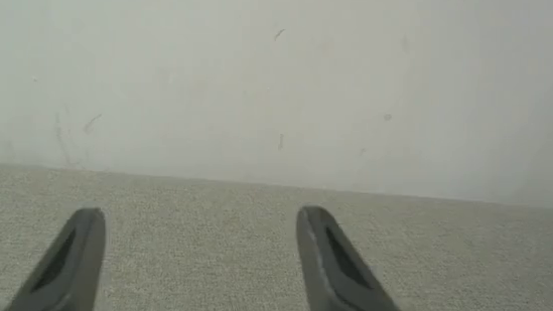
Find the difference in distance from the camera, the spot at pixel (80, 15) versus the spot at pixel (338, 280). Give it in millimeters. 420 mm
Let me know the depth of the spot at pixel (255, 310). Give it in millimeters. 296 mm
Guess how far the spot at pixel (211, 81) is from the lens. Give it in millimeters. 561 mm
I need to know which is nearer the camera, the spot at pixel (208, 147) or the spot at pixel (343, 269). the spot at pixel (343, 269)
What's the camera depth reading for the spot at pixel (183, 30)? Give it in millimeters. 528 mm
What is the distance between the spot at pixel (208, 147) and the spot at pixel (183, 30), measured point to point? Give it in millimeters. 145 mm
